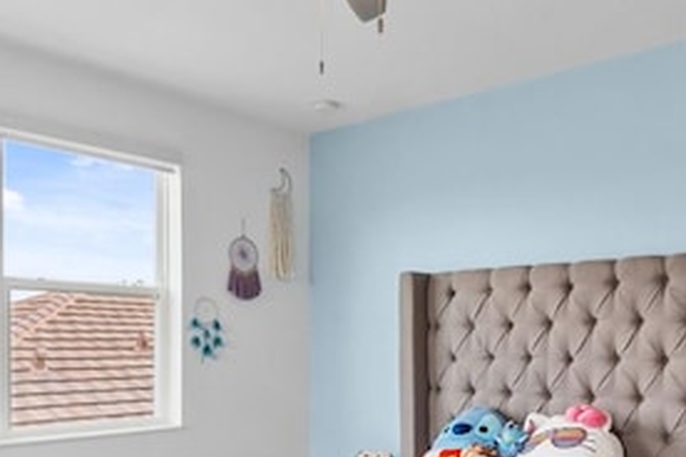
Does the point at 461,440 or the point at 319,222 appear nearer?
the point at 461,440

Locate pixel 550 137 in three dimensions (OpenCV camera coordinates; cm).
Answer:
(98, -41, 366)

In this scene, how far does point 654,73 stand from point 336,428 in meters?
2.54

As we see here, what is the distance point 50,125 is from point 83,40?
1.42 feet

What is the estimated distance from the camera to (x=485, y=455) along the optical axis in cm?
290

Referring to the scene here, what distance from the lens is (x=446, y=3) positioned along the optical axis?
300 cm

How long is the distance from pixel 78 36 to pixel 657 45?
2.38 meters

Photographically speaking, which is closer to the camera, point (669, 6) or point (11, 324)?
point (669, 6)

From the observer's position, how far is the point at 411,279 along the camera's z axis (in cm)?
387

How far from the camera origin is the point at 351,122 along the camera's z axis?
15.0 ft

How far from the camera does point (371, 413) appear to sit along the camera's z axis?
428 centimetres

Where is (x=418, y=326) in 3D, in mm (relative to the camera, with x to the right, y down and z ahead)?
(382, 492, 3830)

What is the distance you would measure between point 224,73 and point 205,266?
1007 mm

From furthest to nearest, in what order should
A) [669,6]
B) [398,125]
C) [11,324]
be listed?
1. [398,125]
2. [11,324]
3. [669,6]

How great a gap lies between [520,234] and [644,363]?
95 centimetres

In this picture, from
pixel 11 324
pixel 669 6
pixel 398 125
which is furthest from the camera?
pixel 398 125

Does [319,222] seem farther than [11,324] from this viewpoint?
Yes

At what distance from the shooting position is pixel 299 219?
473cm

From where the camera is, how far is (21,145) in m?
3.75

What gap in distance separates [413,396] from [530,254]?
0.88 metres

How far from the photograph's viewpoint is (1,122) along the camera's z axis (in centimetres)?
358

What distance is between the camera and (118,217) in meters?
4.08

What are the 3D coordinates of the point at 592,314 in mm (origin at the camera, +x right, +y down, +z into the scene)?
(1063, 364, 3212)
